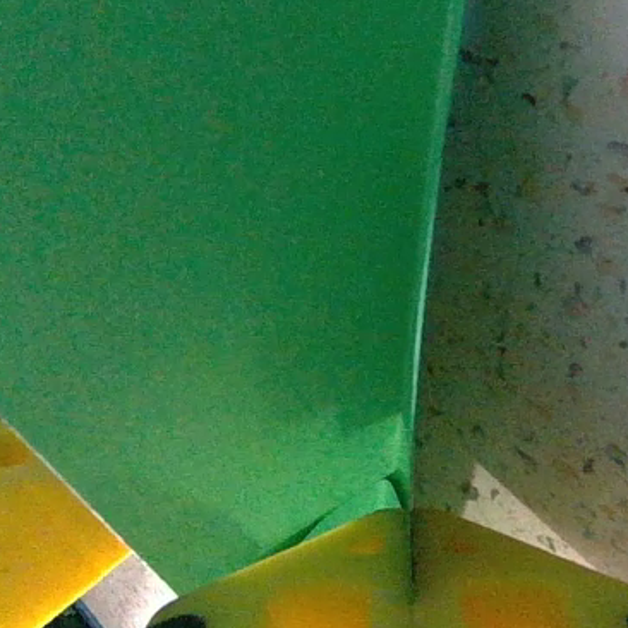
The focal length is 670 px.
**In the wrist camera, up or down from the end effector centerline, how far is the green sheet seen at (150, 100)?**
Up: 60 millimeters.

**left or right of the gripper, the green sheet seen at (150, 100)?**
Left.

